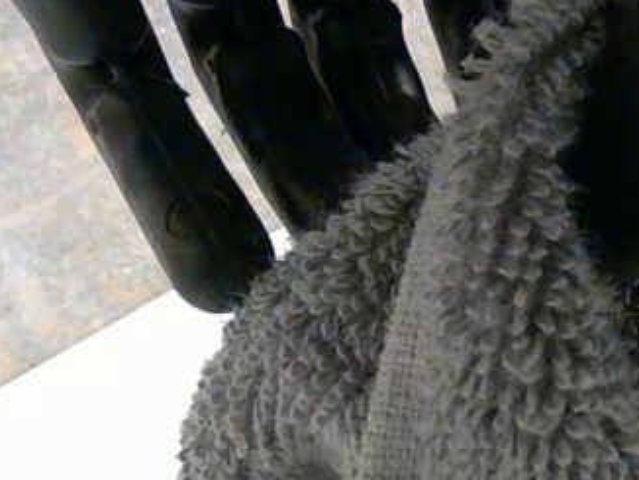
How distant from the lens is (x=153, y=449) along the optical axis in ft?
1.544

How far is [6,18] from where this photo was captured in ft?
2.139

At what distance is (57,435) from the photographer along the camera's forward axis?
552 mm

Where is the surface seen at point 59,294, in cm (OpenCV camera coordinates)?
(-22.3, 4.9, 70.7)

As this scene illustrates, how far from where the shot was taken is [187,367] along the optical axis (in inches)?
21.71

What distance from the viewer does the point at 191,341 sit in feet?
1.930

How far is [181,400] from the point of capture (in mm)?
509

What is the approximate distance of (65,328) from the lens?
2.344ft

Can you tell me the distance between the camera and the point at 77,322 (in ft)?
2.344

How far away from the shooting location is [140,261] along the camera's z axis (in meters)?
0.711
